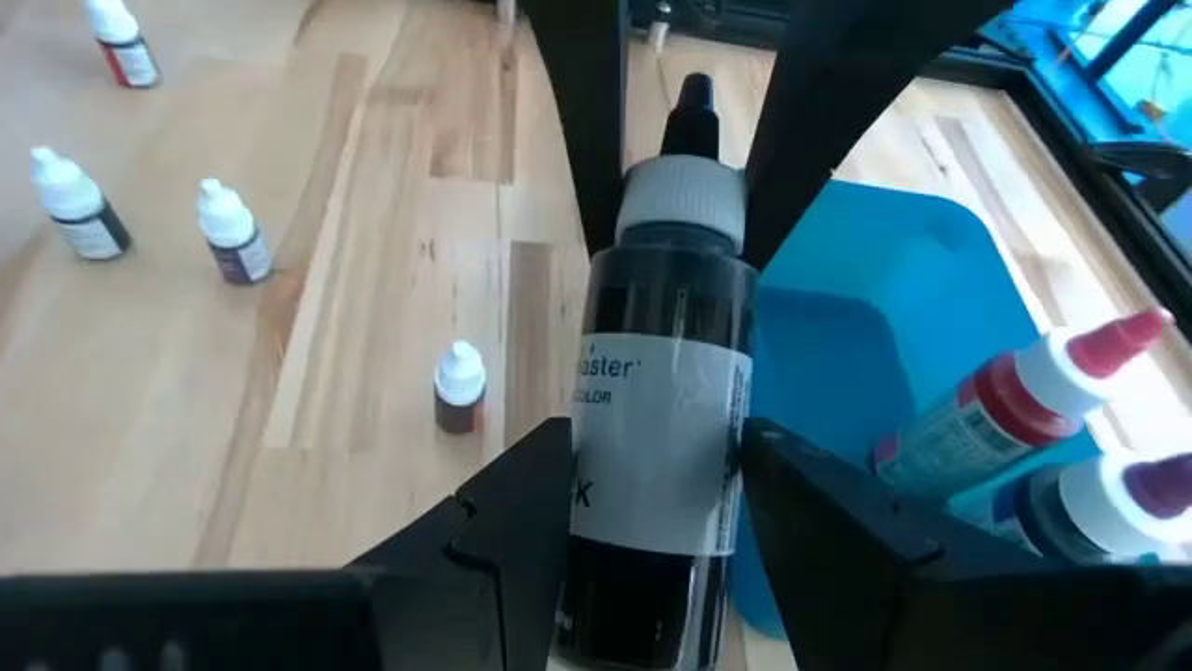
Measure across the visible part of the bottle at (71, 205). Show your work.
True span ≈ 1.9 cm
Edges: (53, 218), (97, 187)
Apparent span = √((97 - 53)² + (218 - 187)²) = 54 px
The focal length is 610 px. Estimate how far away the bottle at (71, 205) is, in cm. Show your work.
Depth = focal length × true span / apparent span = 610 × 1.9 / 54 = 21.5 cm
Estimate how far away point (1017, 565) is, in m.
0.056
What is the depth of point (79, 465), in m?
0.202
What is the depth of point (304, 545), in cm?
20.3
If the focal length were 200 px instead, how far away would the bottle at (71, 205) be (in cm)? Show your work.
Depth = focal length × true span / apparent span = 200 × 1.9 / 54 = 7.0 cm
